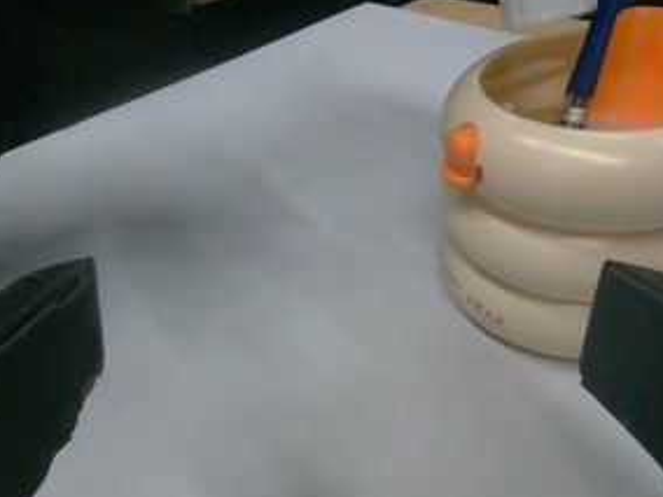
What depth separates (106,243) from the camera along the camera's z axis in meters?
0.314

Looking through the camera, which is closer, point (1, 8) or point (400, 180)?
point (1, 8)

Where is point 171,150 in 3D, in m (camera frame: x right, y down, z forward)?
(-0.127, -0.078, 0.393)

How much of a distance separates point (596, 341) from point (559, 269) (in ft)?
0.303

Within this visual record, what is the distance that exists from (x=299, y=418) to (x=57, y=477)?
0.103 m

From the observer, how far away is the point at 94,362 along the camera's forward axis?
0.080 metres

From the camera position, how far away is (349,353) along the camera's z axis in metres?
0.227

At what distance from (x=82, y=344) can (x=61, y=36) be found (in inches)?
5.86

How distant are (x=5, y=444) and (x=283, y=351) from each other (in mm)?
176

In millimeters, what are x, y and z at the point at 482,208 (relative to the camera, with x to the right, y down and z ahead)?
(54, -14, 188)

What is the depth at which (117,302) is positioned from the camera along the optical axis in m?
0.272

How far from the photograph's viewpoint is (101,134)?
0.439m

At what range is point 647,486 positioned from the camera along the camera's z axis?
0.566 ft

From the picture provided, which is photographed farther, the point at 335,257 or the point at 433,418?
the point at 335,257

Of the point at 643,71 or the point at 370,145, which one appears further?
the point at 370,145

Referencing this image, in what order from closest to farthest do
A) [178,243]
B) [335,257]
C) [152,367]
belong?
[152,367]
[335,257]
[178,243]

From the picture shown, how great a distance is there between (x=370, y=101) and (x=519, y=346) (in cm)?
25.5

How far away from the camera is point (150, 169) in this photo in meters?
0.377

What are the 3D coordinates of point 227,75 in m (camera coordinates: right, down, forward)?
(-0.102, -0.170, 0.492)

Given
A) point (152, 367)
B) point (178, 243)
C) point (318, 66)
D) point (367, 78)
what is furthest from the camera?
point (318, 66)

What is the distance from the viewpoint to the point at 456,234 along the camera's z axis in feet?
0.680

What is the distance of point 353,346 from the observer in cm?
22.9

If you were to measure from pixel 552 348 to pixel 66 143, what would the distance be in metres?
0.417
